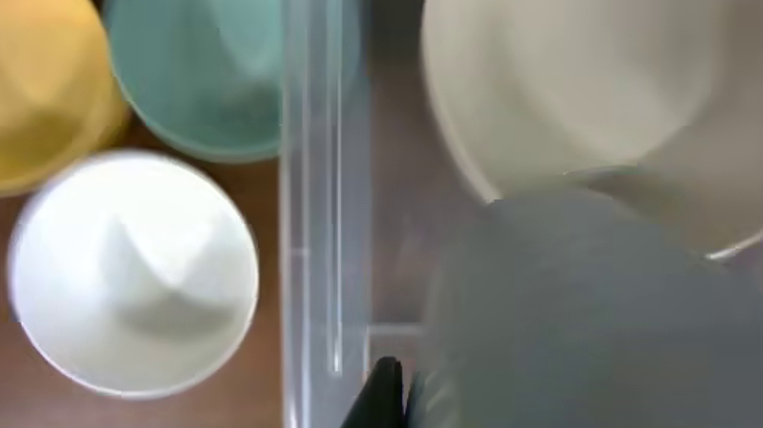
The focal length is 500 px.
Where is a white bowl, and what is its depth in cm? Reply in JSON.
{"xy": [134, 269], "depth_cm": 28.4}
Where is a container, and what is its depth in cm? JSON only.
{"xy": [379, 200], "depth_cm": 29.0}
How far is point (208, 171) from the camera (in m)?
0.29
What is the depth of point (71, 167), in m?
0.24
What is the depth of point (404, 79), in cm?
28.7
